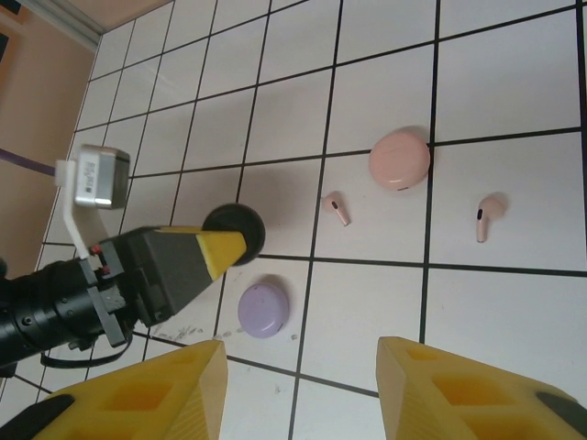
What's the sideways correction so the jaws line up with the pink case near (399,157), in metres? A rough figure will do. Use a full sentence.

The arm's lateral step to align the jaws with the pink case near (399,157) is 0.08 metres right.

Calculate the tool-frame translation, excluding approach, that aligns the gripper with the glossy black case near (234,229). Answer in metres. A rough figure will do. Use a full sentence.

In the gripper frame, pointing the fingers straight at the glossy black case near (234,229) calls for a shift of 0.05 metres left and 0.05 metres down.

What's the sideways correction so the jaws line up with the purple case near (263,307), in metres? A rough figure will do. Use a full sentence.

The arm's lateral step to align the jaws with the purple case near (263,307) is 0.03 metres left.

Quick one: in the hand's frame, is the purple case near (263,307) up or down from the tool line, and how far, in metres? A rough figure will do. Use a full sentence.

For the arm to point straight at the purple case near (263,307), its up/down shift in the end effector's frame is 0.14 metres down.

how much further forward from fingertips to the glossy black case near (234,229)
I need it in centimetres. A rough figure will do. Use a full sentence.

The axial distance from the jaws to the glossy black case near (234,229) is 18 centimetres.

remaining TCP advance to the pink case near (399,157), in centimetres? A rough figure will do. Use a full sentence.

Along the tool axis, the pink case near (399,157) sits beyond the tool tip by 21 centimetres.

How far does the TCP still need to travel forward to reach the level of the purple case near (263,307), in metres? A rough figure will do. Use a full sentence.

Only counting the approach direction, the purple case near (263,307) is forward of the fingertip plane by 0.19 metres.

